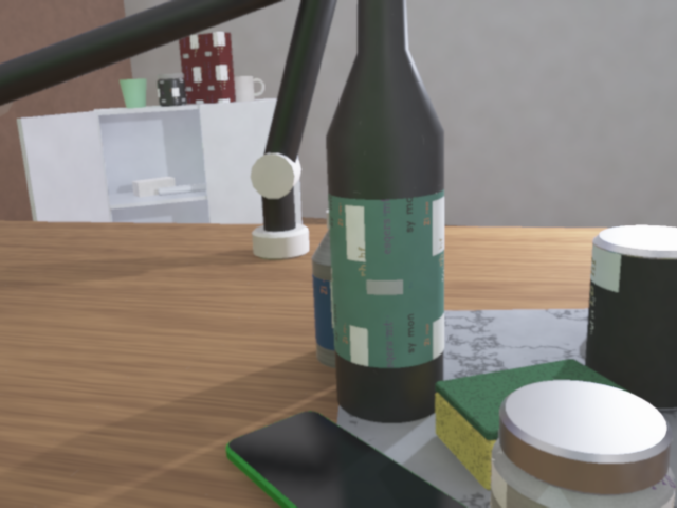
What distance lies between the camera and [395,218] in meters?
0.40

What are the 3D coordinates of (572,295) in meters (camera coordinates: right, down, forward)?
(0.235, 0.042, 0.666)

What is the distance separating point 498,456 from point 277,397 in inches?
10.12

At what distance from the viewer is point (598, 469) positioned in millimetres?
207

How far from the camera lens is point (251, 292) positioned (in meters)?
0.71

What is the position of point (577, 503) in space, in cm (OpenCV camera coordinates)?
(7.6, 8.0, 21.2)

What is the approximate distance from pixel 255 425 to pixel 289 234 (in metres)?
0.42

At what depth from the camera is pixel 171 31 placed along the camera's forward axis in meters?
0.74

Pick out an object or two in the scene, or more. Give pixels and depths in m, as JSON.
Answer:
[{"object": "can", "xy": [652, 312], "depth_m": 0.417}, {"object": "jar", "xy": [581, 450], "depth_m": 0.210}]

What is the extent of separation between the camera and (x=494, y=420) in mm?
359

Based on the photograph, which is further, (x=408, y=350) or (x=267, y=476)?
(x=408, y=350)

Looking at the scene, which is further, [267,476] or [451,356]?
[451,356]

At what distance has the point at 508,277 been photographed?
0.73 metres

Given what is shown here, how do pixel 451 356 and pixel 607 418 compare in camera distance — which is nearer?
pixel 607 418

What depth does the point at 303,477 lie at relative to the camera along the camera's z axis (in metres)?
0.36

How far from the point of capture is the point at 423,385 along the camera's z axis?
0.43 metres

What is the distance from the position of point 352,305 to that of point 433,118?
0.13 m

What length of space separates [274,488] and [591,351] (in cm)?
24.2
